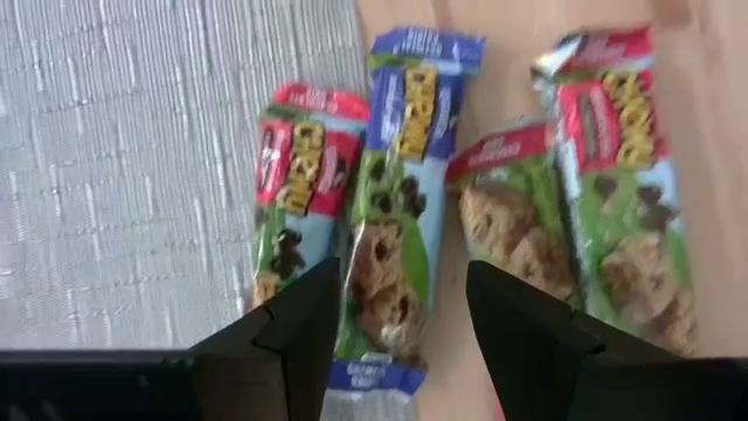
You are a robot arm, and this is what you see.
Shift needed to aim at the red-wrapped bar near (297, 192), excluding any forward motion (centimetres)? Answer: 3.8 left, then 1.8 up
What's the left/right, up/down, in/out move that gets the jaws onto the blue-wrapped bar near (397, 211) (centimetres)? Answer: 0.3 left, then 1.3 up, then 2.4 forward
